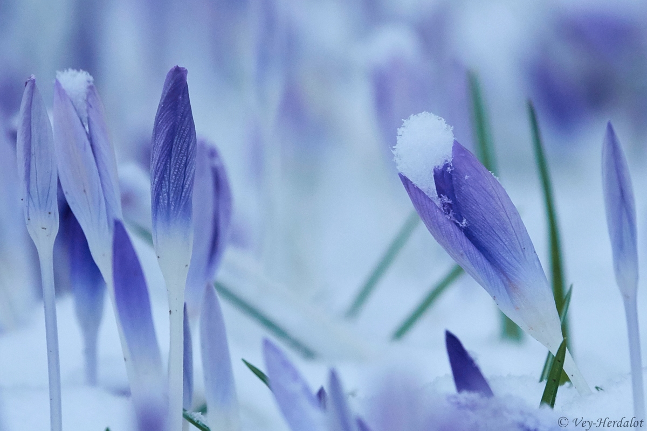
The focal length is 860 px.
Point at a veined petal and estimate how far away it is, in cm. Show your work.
Pixel: (505, 244)
Edge pixels: (455, 141), (556, 350)
Size in pixels = √((556 − 455)² + (350 − 141)²) = 232 px
Real size ≈ 3.4 cm
Distance from the camera = focal length × real size ÷ size in pixels = 860 × 3.4 ÷ 232 = 12.6 cm
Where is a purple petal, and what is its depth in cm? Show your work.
Pixel: (87, 168)
Edge pixels: (57, 80), (106, 275)
Size in pixels = √((106 − 57)² + (275 − 80)²) = 201 px
Real size ≈ 3.3 cm
Distance from the camera = focal length × real size ÷ size in pixels = 860 × 3.3 ÷ 201 = 14.1 cm
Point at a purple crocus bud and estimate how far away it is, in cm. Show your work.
Pixel: (479, 227)
Edge pixels: (407, 120), (589, 389)
Size in pixels = √((589 − 407)² + (389 − 120)²) = 325 px
Real size ≈ 4.8 cm
Distance from the camera = focal length × real size ÷ size in pixels = 860 × 4.8 ÷ 325 = 12.7 cm
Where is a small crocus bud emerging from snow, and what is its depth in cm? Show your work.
Pixel: (623, 250)
Edge pixels: (610, 124), (641, 418)
Size in pixels = √((641 − 610)² + (418 − 124)²) = 296 px
Real size ≈ 4.7 cm
Distance from the camera = focal length × real size ÷ size in pixels = 860 × 4.7 ÷ 296 = 13.7 cm
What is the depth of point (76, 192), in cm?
13.9
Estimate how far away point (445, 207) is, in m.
0.13
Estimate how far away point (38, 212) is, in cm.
13.7
